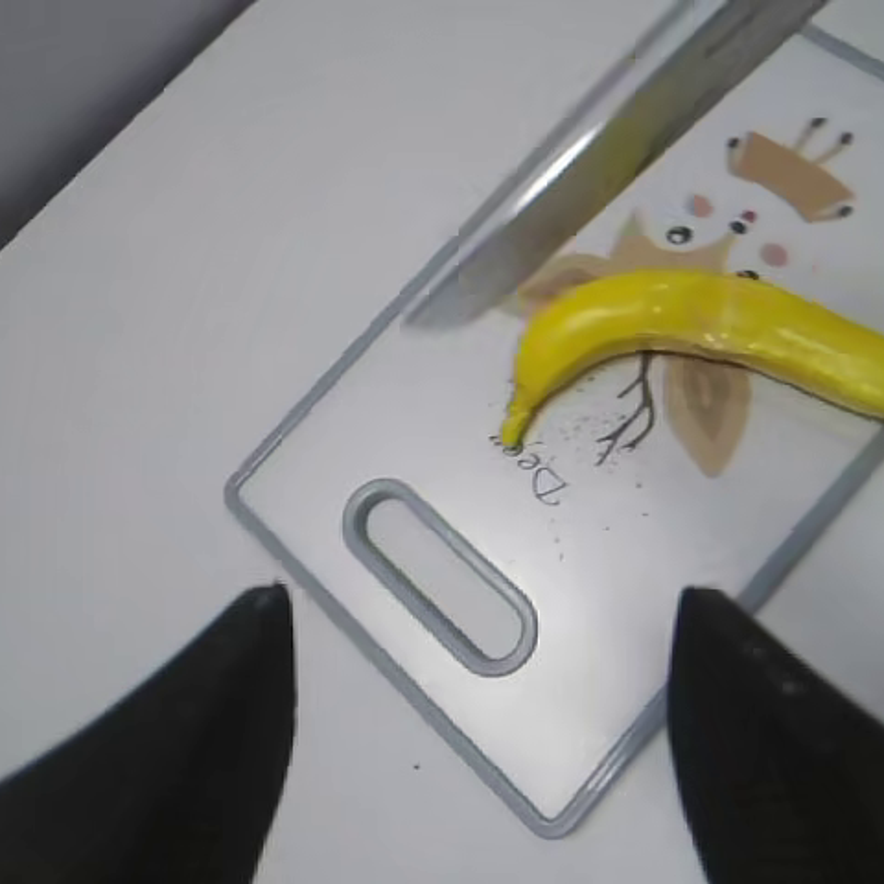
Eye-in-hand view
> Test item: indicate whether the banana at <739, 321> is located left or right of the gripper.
Right, no doubt.
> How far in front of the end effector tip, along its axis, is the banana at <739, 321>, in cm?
Approx. 26.4 cm.
